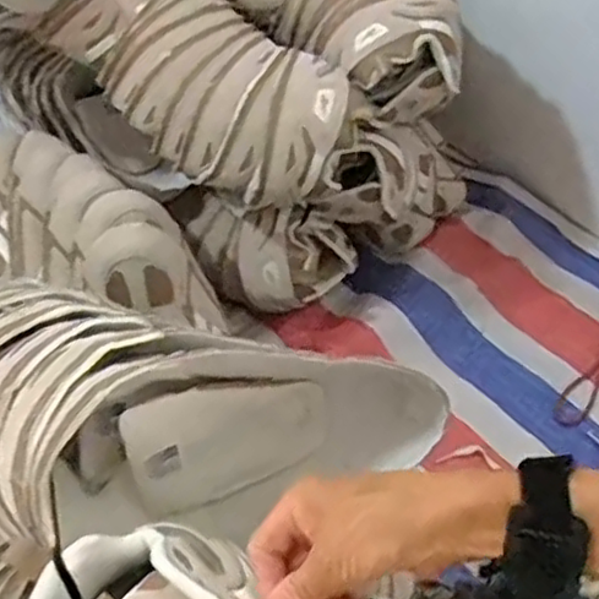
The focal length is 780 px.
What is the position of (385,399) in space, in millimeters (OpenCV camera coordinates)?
(57, 66, 516)

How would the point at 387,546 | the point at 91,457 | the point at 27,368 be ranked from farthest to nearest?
the point at 91,457
the point at 27,368
the point at 387,546

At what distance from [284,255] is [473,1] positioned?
396mm

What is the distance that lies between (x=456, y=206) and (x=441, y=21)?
0.300 m

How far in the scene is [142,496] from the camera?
512 mm

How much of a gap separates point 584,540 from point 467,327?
0.573 metres

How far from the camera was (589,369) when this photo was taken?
0.886 metres

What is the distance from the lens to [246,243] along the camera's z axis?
862 millimetres

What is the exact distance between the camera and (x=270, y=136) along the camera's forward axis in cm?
73.4

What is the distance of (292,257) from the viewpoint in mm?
858

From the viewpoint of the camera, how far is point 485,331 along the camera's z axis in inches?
36.21

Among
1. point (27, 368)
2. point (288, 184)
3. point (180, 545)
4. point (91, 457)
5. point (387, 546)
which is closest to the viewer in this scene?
point (387, 546)

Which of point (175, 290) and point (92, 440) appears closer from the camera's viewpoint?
point (92, 440)

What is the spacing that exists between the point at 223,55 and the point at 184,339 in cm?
39.5

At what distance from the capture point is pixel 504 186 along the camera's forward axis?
3.385ft

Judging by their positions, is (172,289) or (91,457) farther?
(172,289)

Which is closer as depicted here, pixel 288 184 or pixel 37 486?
pixel 37 486

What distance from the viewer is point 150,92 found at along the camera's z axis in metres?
0.795

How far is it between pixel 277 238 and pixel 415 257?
0.647 feet

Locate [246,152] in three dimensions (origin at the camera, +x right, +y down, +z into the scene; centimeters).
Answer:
(-5.1, -14.2, 74.6)

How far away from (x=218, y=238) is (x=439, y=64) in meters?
0.304

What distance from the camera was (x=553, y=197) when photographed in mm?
1009

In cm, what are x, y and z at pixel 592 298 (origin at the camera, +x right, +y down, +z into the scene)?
(35.6, -0.2, 94.0)
